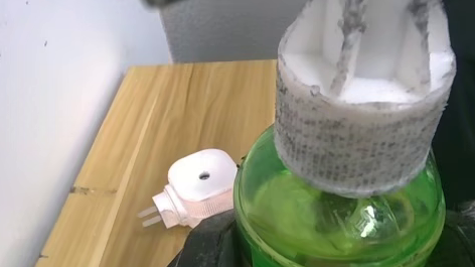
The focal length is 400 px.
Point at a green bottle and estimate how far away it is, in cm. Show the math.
Location: (333, 261)
Edge pixels: (237, 217), (429, 254)
Size in the image = √((429 − 237)² + (254 − 217)²) = 196 px
True size ≈ 3.7 cm
Depth = focal length × true size ÷ size in the image = 400 × 3.7 ÷ 196 = 7.6 cm
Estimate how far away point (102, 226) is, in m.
0.34
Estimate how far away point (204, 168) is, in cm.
33.8
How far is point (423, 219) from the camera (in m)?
0.07
